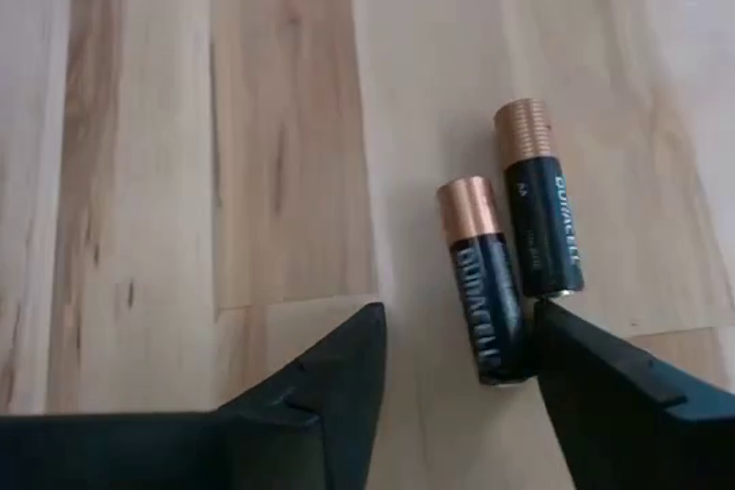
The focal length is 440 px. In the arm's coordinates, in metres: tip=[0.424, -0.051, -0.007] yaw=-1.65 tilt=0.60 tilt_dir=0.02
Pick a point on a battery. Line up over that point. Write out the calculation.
Battery: pixel (545, 237)
Spot straight below the gripper: (464, 319)
Error right in the image ≈ 0.017 m
Error up in the image ≈ 0.016 m
Image right, in the arm's axes = (cos(yaw), sin(yaw)) = (cos(-1.65), sin(-1.65)) = (-0.079, -0.997)
Image up, in the arm's axes = (-sin(yaw), cos(yaw)) = (0.997, -0.079)
Move = error right × image right + error up × image up = 0.017 × (-0.079, -0.997) + 0.016 × (0.997, -0.079) = (0.015, -0.018) m
Target = tip + move = (0.424, -0.051) + (0.015, -0.018) = (0.439, -0.069) m
Distance to move = √(0.015² + (-0.018)²) = 0.023 m
Already lined up (within 0.02 m)? 0.023 ≥ 0.02, so no
